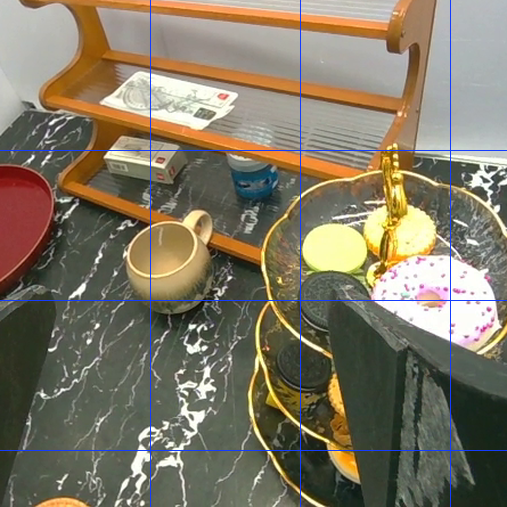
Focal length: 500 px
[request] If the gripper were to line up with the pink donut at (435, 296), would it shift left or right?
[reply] right
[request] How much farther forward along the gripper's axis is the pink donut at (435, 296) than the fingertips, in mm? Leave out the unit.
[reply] 75
